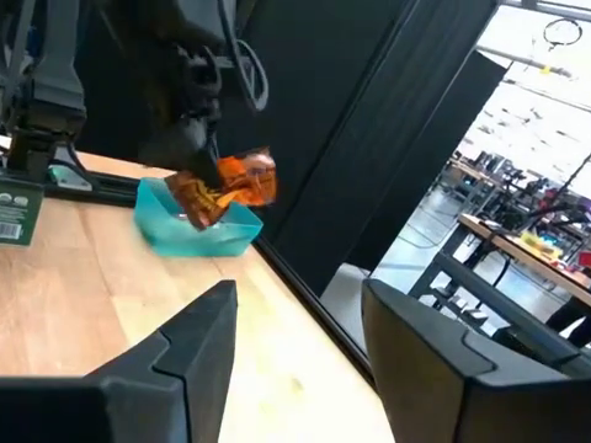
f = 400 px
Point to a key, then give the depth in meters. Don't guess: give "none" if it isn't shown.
none
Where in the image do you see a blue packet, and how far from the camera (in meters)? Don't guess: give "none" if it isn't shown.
none
How far from the camera would you say the packet at (230, 185) is? Give it in meters. Don't guess: give "none" if it isn't shown.
0.43
Guess how far the teal bin is from the lens. Give it in meters. Don't guess: give "none" if it isn't shown.
0.59
The point at (315, 273) vs the point at (24, 234): is the first one nearer the camera? Return a boolean.
false
For this image, determine the depth of the point at (372, 46). Give it in meters.
1.47
